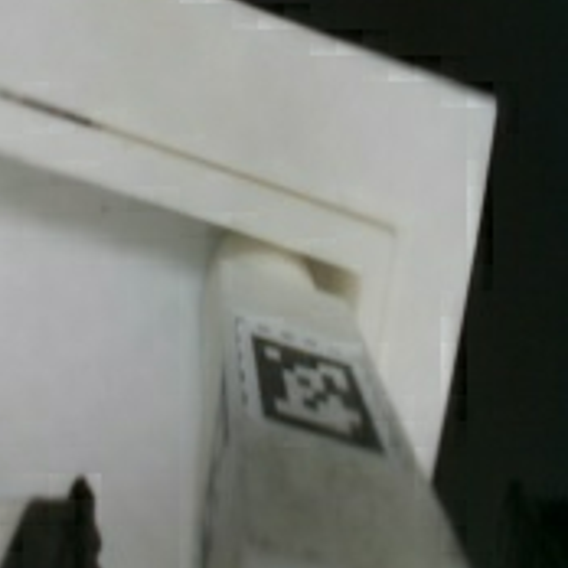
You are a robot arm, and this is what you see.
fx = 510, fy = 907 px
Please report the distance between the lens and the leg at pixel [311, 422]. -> 8.1 cm
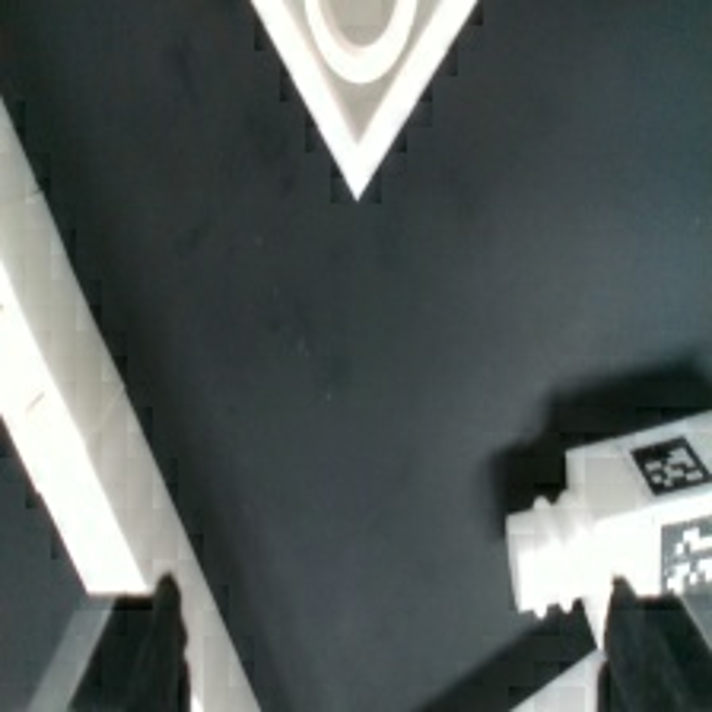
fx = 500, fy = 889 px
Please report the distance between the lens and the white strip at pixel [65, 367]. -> 17.6 cm
